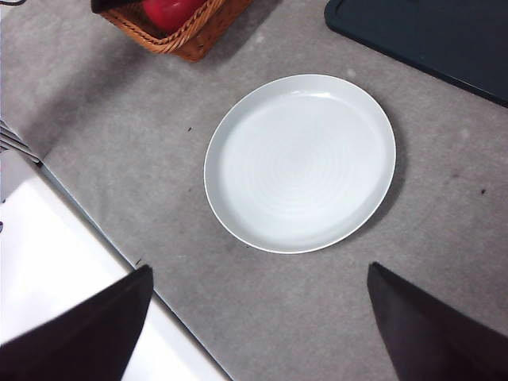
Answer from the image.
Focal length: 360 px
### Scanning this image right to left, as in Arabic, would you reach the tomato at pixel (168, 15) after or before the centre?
After.

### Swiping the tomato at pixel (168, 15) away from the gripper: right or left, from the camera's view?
Left.

